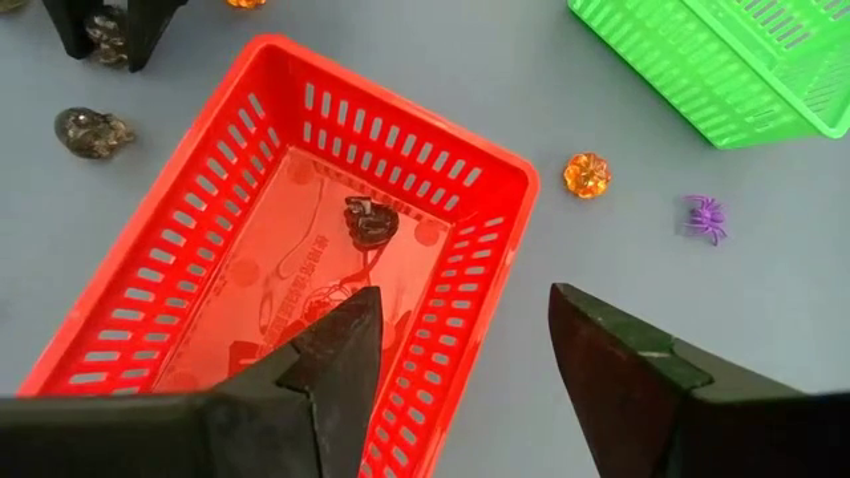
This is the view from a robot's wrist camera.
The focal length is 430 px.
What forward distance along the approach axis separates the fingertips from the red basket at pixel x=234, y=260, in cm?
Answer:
7.1 cm
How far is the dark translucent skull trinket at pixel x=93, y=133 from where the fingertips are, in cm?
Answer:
16.7 cm
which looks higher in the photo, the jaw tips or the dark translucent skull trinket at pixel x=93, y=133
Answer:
the dark translucent skull trinket at pixel x=93, y=133
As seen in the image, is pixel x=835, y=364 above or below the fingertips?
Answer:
below
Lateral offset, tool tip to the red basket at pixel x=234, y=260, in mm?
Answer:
90 mm to the left
